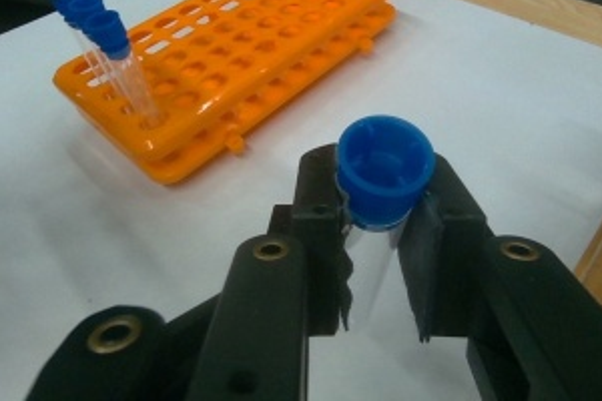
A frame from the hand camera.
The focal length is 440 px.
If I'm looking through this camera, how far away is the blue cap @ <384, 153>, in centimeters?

9

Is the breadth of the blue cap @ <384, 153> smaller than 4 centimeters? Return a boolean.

True

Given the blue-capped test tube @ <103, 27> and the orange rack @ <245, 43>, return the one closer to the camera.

blue-capped test tube

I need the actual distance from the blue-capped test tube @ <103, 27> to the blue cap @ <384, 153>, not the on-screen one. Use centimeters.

17

